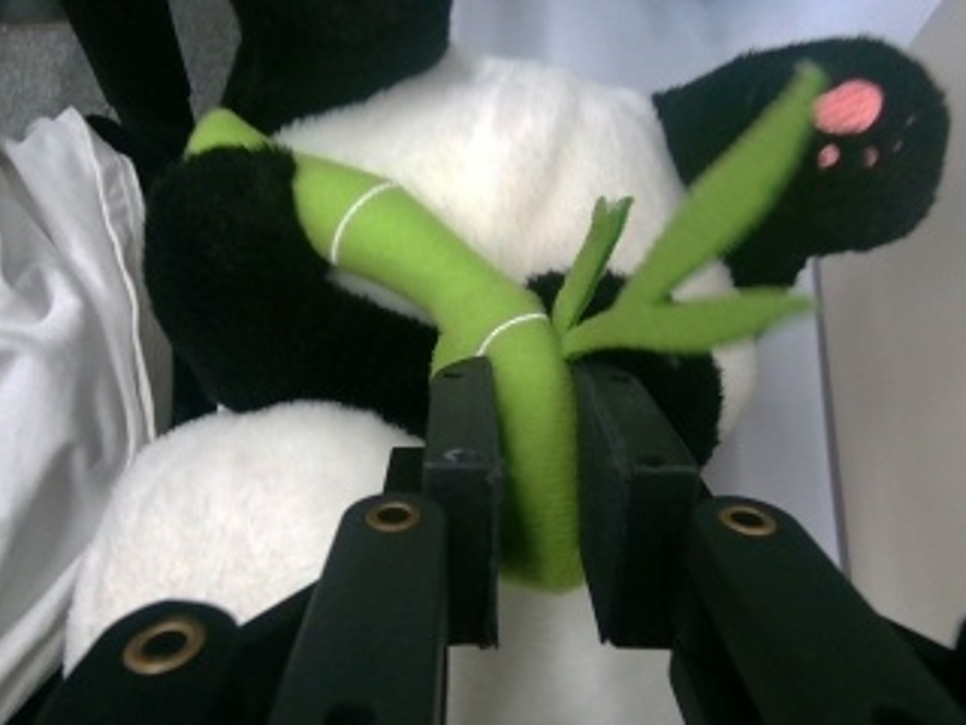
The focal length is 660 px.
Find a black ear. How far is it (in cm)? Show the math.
Location: (330, 52)
Edges: (233, 66), (427, 66)
Span in pixels = 427 − 233 = 194 px
Real span ≈ 4.3 cm
Distance = focal length × real span ÷ span in pixels = 660 × 4.3 ÷ 194 = 14.6 cm
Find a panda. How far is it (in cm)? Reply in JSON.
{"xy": [505, 140], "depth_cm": 13.7}
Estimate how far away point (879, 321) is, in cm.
23.7
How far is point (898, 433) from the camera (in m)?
0.224
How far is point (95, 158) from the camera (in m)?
0.316
